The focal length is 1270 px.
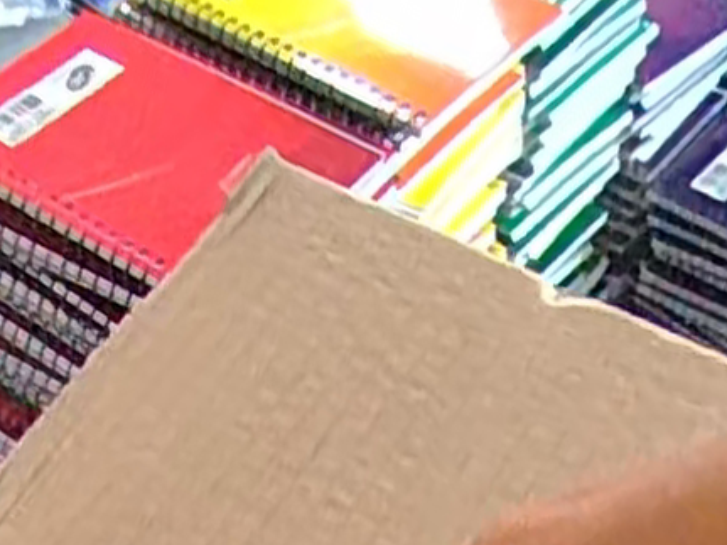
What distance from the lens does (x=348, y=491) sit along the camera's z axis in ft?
0.889

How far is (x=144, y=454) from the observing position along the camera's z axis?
28.5cm

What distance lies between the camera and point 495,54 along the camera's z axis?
723mm

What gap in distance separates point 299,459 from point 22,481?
64 millimetres

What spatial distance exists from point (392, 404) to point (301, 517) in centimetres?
3.2

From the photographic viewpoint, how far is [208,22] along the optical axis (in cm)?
43.6

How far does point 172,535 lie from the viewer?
272 millimetres

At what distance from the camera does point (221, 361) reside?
295 millimetres

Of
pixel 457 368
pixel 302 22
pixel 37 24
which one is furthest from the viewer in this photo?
pixel 37 24

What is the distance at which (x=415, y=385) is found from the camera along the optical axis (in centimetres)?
28.2

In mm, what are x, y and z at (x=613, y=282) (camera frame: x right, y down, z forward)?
(132, 5, 676)

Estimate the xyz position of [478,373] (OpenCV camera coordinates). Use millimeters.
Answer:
(25, 22, 280)

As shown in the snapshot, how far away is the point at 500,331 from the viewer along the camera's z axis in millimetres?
284

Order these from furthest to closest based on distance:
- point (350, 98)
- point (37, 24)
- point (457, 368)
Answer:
1. point (37, 24)
2. point (350, 98)
3. point (457, 368)

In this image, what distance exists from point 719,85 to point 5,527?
1.614 feet

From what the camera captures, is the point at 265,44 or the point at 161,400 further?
the point at 265,44

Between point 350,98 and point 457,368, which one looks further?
point 350,98

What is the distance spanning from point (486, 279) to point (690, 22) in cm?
41.3

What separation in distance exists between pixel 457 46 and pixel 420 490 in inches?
19.60

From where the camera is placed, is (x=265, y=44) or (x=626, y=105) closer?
(x=265, y=44)

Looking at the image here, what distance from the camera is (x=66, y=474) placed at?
28.4 cm

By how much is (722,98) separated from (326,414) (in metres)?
0.441

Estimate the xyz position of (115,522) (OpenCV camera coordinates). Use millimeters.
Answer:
(-54, 54, 276)
